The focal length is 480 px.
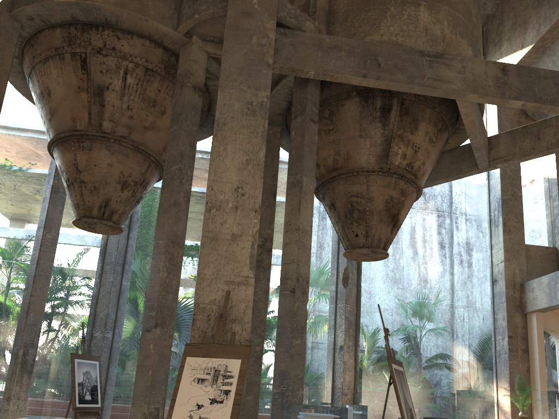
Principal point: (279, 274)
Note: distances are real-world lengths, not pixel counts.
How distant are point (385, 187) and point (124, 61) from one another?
4.66 meters

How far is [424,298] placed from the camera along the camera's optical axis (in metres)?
49.4

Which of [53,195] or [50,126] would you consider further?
[53,195]

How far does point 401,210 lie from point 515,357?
5.05 meters

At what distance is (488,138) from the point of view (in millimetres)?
9528

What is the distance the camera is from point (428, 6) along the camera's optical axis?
7.65 m

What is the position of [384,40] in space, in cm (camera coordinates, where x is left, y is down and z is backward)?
(-162, -362, -741)

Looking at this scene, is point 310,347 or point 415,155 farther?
point 310,347

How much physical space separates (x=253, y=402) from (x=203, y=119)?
5414 millimetres

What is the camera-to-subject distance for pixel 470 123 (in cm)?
798

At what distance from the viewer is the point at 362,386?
45.2 m

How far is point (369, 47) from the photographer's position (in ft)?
23.6

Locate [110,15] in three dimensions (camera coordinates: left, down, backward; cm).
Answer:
(249, -381, -707)

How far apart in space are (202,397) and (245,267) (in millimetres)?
1518

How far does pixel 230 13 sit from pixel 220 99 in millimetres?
1208

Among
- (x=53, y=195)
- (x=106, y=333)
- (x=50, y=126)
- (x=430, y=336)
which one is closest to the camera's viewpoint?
(x=50, y=126)

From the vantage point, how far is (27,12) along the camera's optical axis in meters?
7.12

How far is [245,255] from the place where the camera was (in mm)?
5292

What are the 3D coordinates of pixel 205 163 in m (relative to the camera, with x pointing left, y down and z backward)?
(7.14, -10.72, -46.34)

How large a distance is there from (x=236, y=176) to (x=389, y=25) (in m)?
4.04

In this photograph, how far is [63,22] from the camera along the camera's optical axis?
7.27 metres

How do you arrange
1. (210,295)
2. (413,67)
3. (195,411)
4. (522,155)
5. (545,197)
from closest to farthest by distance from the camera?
(195,411)
(210,295)
(413,67)
(522,155)
(545,197)

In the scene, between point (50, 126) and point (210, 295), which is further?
point (50, 126)
